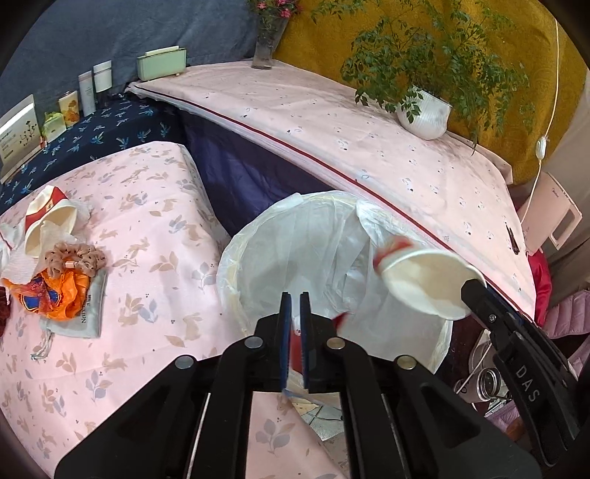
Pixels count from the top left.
Q: How much distance separates the camera from the spot at pixel [134, 87] in inches?
A: 21.2 inches.
Q: distance from camera to the spot at pixel [231, 104] in inches?
A: 15.6 inches.
Q: Is the distance from the camera to the spot at pixel [282, 366] greater than the distance to the spot at pixel [123, 252]? Write 1 for yes and 0 for no.
A: 0
